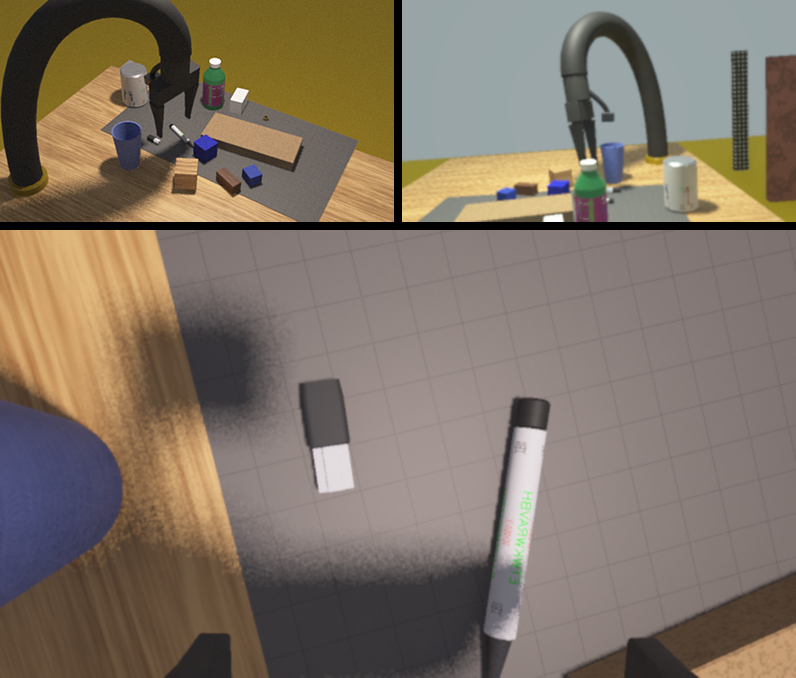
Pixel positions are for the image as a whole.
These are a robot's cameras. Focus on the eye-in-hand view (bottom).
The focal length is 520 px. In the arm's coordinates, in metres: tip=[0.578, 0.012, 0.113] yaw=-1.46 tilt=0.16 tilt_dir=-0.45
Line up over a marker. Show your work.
Marker: pixel (515, 530)
Spot straight below the gripper: (397, 585)
Gap right in the image ≈ 0.039 m
Gap up in the image ≈ 0.021 m
Image right, in the arm's axes = (cos(yaw), sin(yaw)) = (cos(-1.46), sin(-1.46)) = (0.111, -0.994)
Image up, in the arm's axes = (-sin(yaw), cos(yaw)) = (0.994, 0.111)
Move = gap right × image right + gap up × image up = 0.039 × (0.111, -0.994) + 0.021 × (0.994, 0.111) = (0.025, -0.036) m
Goal = tip + move = (0.578, 0.012) + (0.025, -0.036) = (0.603, -0.024) m
Distance to move = √(0.025² + (-0.036)²) = 0.044 m
Lined up before moving (within 0.02 m)? 0.044 ≥ 0.02, so no
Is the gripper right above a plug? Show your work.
Plug: pixel (327, 433)
Spot straight below the gripper: (397, 585)
Gap right in the image ≈ -0.025 m
Gap up in the image ≈ 0.053 m
Image right, in the arm's axes = (cos(yaw), sin(yaw)) = (cos(-1.46), sin(-1.46)) = (0.111, -0.994)
Image up, in the arm's axes = (-sin(yaw), cos(yaw)) = (0.994, 0.111)
Move = gap right × image right + gap up × image up = -0.025 × (0.111, -0.994) + 0.053 × (0.994, 0.111) = (0.050, 0.031) m
Goal = tip + move = (0.578, 0.012) + (0.050, 0.031) = (0.628, 0.043) m
Distance to move = √(0.050² + 0.031²) = 0.059 m
Lined up (within 0.02 m)? 0.059 ≥ 0.02, so no
